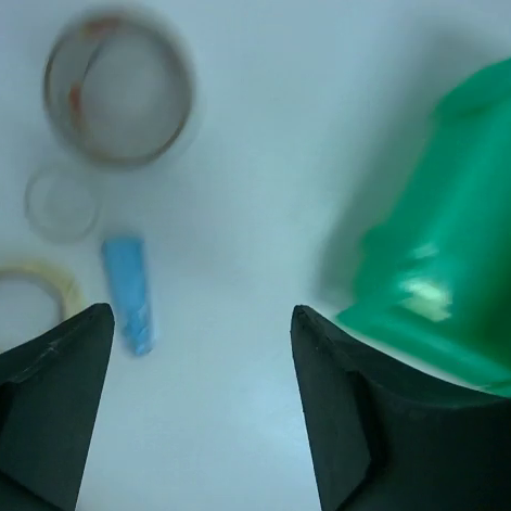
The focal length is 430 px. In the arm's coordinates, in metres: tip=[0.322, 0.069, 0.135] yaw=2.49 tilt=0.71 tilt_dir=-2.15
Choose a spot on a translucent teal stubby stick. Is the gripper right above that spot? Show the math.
Translucent teal stubby stick: at (123, 250)
Going straight down, the gripper lands at: (220, 255)
Gap right in the picture ≈ -0.061 m
Gap up in the picture ≈ 0.005 m
Picture right, in the arm's axes = (cos(yaw), sin(yaw)) = (cos(2.49), sin(2.49)) = (-0.795, 0.606)
Picture up, in the arm's axes = (-sin(yaw), cos(yaw)) = (-0.606, -0.795)
Move = gap right · picture right + gap up · picture up = -0.061 · (-0.795, 0.606) + 0.005 · (-0.606, -0.795) = (0.045, -0.041) m
New position = tip + move = (0.322, 0.069) + (0.045, -0.041) = (0.367, 0.028) m
Distance to move = √(0.045² + (-0.041)²) = 0.061 m
Lined up (within 0.02 m)? 0.061 ≥ 0.02, so no
